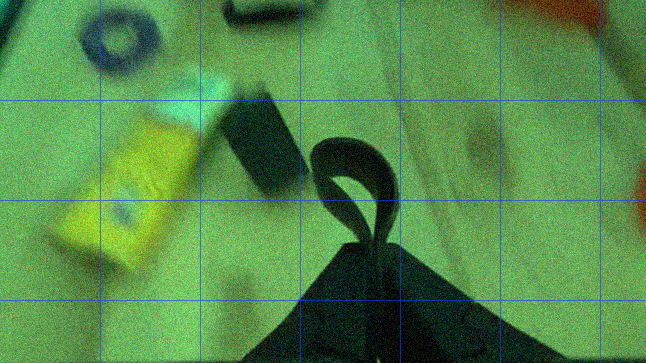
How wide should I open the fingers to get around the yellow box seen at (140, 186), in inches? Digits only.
1.3
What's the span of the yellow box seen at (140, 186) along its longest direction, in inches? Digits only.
3.8
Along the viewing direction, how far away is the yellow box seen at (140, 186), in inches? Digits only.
7.3
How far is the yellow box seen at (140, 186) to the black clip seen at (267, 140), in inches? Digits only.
2.1
